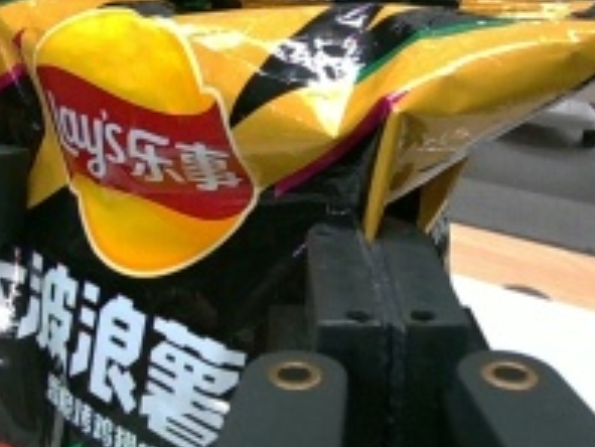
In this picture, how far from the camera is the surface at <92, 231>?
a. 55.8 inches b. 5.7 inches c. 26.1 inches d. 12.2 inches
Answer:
b. 5.7 inches
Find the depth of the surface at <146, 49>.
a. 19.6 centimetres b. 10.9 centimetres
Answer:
b. 10.9 centimetres
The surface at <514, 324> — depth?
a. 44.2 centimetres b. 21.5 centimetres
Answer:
a. 44.2 centimetres
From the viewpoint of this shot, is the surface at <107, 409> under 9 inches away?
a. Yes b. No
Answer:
a. Yes
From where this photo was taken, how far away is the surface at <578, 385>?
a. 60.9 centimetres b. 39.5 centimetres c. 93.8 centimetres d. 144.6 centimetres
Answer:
b. 39.5 centimetres
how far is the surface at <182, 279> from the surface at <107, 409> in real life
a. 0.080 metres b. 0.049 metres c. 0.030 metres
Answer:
b. 0.049 metres
